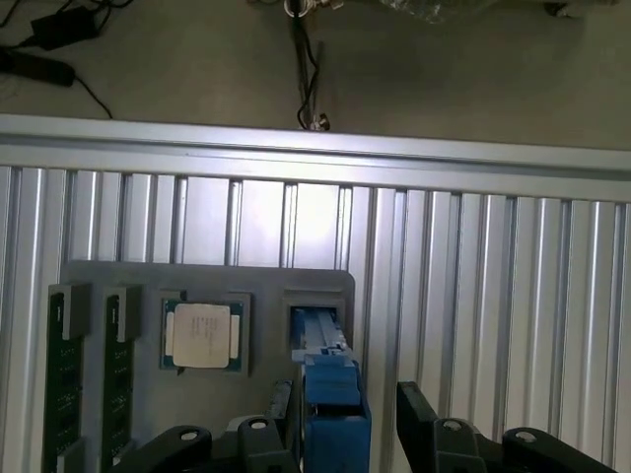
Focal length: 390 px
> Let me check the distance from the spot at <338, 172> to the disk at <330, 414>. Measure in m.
0.19m.
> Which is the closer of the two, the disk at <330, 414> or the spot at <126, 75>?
The disk at <330, 414>.
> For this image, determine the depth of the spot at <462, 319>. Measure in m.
0.28m.
